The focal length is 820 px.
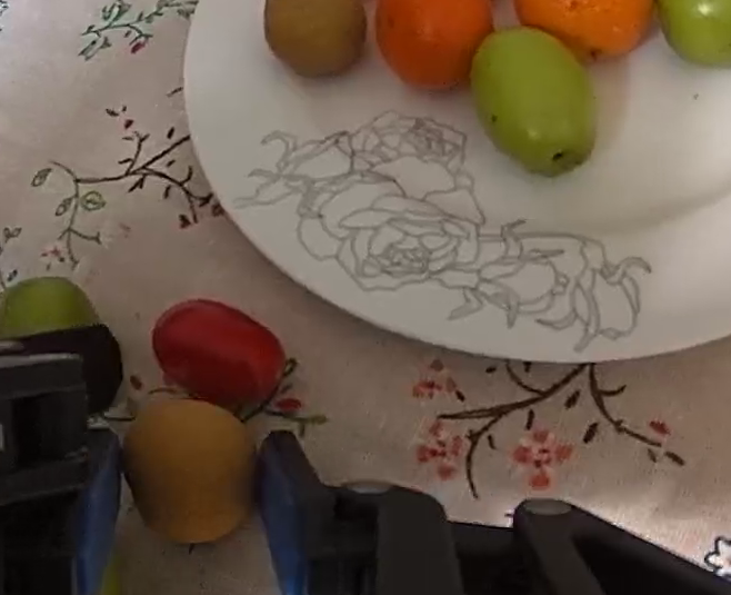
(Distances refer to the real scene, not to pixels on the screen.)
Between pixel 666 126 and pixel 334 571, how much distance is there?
13.2cm

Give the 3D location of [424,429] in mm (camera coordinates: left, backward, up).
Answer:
(-13, -168, -27)

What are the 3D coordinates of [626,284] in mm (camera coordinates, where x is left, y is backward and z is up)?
(-52, -160, 2)

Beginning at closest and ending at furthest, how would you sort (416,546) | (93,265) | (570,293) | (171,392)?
1. (416,546)
2. (570,293)
3. (171,392)
4. (93,265)

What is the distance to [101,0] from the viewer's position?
0.26 m

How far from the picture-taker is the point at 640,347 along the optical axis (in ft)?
0.49

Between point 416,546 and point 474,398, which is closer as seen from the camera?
point 416,546

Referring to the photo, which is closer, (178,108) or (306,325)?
(306,325)

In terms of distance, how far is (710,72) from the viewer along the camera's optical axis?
7.26 inches

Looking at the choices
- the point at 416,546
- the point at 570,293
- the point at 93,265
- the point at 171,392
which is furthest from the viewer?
the point at 93,265

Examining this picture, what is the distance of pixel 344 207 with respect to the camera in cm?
18.7

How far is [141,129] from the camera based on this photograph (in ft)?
0.74

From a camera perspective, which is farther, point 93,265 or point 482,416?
point 93,265

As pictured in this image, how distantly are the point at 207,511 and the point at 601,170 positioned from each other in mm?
113

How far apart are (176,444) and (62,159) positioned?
0.13 m

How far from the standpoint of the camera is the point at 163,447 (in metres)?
0.13

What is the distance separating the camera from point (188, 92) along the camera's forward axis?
213 mm

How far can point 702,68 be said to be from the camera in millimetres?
186

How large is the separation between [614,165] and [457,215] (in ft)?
0.13

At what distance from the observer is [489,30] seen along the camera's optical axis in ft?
0.61

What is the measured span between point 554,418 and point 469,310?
0.03 metres

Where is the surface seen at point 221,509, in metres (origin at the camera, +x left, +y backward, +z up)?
(0.023, -0.131, -0.035)

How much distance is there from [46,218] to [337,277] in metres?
0.10
